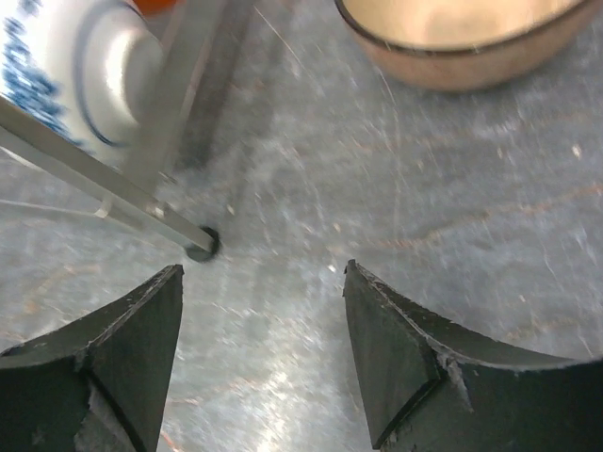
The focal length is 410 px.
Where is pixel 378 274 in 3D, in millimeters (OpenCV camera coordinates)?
(40, 26, 220)

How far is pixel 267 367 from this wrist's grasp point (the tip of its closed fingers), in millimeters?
95

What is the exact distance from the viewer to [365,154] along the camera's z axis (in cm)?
24.7

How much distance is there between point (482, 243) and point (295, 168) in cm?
11.5

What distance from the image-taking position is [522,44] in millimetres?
173

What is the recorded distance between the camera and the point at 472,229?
0.700 feet

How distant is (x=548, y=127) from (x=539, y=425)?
0.680ft

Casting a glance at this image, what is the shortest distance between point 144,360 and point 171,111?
153mm

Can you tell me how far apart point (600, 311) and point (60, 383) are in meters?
0.208

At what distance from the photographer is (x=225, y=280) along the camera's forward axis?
248 millimetres

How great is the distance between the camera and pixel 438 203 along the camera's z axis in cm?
22.3

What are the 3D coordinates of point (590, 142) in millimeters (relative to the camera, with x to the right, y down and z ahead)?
(140, -41, 209)

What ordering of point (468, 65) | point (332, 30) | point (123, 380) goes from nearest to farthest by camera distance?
point (123, 380)
point (468, 65)
point (332, 30)

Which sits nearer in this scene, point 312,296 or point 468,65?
point 468,65

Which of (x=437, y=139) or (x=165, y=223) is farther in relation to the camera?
(x=437, y=139)

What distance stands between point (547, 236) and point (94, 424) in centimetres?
20.4

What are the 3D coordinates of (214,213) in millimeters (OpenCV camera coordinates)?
(-58, -8, 267)

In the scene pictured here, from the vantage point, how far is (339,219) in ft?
0.780

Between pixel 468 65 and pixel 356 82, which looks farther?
pixel 356 82

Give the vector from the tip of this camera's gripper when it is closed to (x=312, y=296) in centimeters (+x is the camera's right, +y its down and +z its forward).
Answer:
(2.0, 2.2, 7.9)

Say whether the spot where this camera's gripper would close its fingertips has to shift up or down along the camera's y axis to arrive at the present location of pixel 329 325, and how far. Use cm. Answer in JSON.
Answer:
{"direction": "down", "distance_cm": 3.6}

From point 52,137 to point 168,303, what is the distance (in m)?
0.080

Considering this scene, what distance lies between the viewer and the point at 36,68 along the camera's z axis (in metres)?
0.171

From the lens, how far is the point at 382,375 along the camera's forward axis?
4.09 inches

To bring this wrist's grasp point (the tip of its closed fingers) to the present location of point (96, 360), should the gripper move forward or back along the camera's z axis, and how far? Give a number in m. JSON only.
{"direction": "back", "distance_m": 0.078}

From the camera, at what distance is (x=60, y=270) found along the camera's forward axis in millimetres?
296

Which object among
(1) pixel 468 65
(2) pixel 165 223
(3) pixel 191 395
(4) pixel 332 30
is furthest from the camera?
(4) pixel 332 30
